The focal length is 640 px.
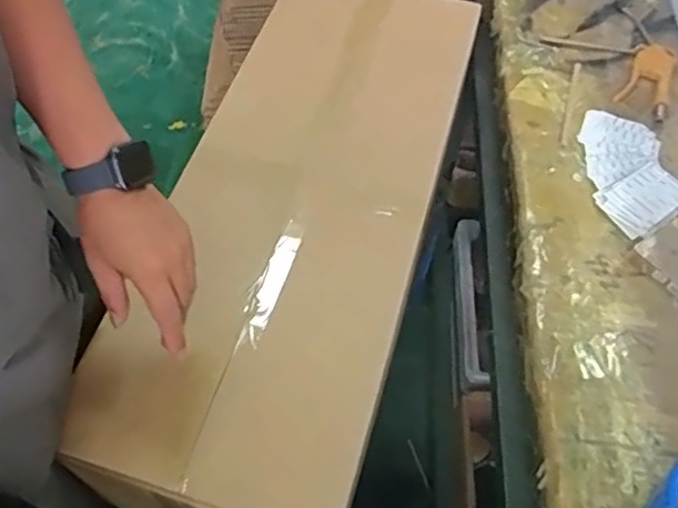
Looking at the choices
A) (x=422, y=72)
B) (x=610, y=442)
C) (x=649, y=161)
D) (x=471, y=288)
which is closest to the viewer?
(x=610, y=442)

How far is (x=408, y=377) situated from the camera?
59.45 inches

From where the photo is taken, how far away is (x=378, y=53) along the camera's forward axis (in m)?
0.924

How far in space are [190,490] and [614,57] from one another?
0.785 metres

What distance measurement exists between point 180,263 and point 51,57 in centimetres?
19.2

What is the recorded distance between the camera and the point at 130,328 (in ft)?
2.132

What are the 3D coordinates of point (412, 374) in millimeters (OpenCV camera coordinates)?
(169, 283, 1511)

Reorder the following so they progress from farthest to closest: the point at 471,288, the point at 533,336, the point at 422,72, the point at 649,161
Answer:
the point at 471,288 → the point at 422,72 → the point at 649,161 → the point at 533,336

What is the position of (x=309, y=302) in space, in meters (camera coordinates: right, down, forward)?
(-0.033, 0.053, 0.691)

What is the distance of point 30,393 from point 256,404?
0.212 meters

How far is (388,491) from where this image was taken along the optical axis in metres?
1.377

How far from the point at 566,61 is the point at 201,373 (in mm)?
649

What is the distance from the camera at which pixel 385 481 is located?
1390mm

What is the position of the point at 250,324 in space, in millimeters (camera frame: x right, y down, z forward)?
(-96, 76, 676)

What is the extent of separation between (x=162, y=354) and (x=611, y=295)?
47.9 cm

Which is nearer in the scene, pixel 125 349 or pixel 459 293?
pixel 125 349

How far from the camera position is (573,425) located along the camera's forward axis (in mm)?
625

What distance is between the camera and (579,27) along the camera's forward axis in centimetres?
94.9

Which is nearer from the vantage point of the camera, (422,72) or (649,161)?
(649,161)

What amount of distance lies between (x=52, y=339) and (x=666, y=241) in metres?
0.647

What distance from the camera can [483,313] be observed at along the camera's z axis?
4.491 feet

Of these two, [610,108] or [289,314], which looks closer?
[289,314]

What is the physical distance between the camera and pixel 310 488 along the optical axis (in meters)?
0.586
